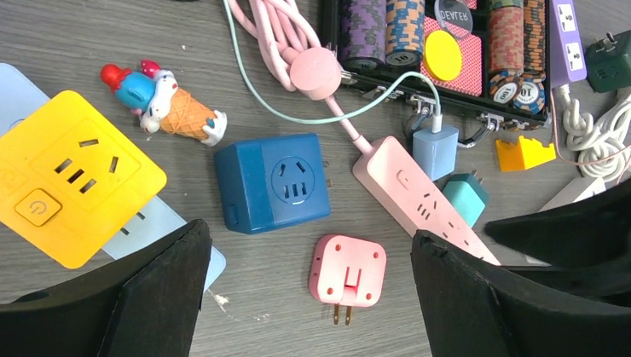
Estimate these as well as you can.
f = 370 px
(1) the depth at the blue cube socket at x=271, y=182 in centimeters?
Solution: ~23.4 cm
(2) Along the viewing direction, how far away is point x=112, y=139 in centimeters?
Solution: ~16.9 cm
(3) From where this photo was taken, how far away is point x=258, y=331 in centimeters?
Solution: ~28.4 cm
